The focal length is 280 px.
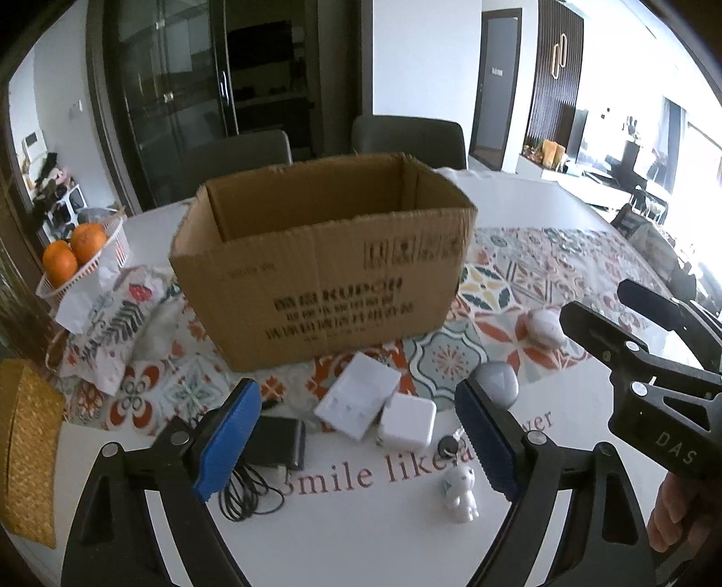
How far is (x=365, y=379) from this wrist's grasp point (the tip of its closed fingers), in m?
0.120

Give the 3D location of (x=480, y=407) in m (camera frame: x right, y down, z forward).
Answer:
(0.045, 0.037, 0.090)

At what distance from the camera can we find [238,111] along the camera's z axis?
7.597 feet

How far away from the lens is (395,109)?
1.166 m

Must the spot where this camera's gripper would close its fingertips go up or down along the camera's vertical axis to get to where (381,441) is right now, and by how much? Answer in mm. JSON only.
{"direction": "down", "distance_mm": 76}

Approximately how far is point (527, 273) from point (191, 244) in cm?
43.6

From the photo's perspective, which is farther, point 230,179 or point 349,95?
point 349,95

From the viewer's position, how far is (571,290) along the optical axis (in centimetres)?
34.5

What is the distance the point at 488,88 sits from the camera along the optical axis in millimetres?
2442

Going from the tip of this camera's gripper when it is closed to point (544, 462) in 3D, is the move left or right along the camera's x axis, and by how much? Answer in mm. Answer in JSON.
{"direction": "right", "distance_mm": 53}

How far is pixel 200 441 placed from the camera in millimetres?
70

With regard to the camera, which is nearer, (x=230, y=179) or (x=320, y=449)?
(x=320, y=449)

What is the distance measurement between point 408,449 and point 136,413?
295 mm

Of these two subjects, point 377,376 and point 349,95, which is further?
point 349,95

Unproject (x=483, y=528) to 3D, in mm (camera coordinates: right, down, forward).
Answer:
(106, 187, 160)

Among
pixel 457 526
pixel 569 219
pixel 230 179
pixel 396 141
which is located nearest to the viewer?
pixel 457 526

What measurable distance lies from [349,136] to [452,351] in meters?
1.576

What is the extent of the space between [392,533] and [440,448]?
0.277 ft

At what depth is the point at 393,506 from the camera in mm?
183

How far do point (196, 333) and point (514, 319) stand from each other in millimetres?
399

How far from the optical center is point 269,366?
26.7cm

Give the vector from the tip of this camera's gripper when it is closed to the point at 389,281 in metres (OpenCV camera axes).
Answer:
(0.025, -0.055, 0.087)

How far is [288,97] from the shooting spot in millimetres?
2335

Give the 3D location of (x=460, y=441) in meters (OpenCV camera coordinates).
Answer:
(0.092, 0.122, 0.218)

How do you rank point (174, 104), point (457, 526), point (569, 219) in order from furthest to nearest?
point (174, 104) → point (569, 219) → point (457, 526)

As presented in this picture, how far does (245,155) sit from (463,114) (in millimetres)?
1286

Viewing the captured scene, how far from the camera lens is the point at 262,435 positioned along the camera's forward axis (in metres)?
0.200
